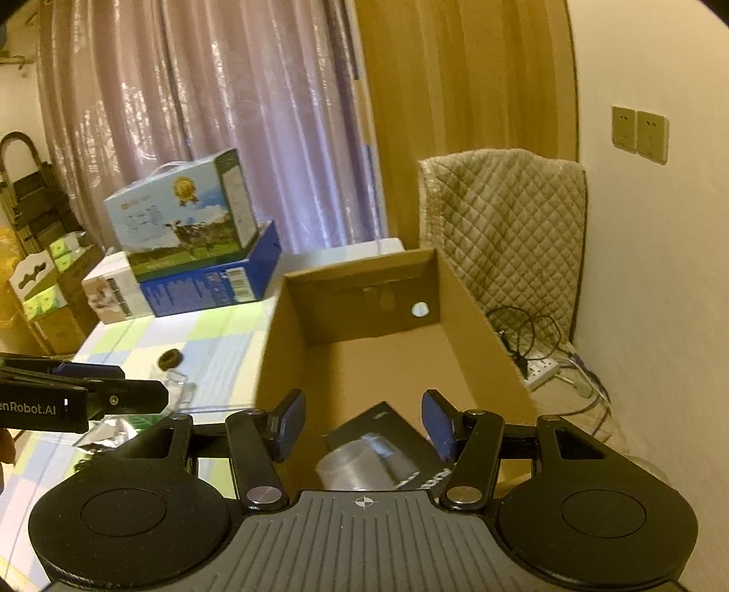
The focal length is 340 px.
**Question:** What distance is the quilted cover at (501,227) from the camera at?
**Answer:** 71 cm

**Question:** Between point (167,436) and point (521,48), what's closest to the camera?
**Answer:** point (167,436)

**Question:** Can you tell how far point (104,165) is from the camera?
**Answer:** 134 cm

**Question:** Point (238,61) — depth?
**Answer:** 115 cm

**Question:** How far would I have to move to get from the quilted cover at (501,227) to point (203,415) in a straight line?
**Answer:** 69 cm

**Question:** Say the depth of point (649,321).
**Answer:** 51 cm

